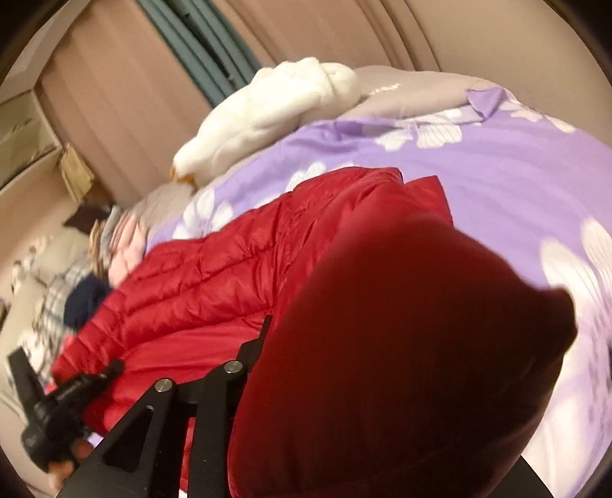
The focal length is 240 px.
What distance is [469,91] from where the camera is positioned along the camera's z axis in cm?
32.4

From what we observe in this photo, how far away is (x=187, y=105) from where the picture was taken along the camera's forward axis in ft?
3.30

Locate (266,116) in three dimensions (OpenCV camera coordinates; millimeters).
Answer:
(-89, -342, 471)

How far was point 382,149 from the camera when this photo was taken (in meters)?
0.38

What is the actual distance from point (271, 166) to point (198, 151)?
25.9 centimetres

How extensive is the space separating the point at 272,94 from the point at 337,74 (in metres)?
0.17

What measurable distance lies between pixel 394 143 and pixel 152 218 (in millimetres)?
966

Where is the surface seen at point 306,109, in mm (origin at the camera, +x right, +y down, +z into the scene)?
(5, -346, 452)

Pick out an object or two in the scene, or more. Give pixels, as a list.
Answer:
- red jacket (214, 276)

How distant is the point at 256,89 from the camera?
1.548 feet

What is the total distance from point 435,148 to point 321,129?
240mm

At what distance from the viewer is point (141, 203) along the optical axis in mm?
1221

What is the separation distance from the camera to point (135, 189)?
1308 mm

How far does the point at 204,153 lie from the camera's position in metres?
0.57

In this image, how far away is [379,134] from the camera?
1.327ft

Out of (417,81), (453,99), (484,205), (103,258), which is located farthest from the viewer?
(103,258)

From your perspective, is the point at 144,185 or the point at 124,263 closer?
the point at 124,263

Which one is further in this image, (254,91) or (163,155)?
(163,155)
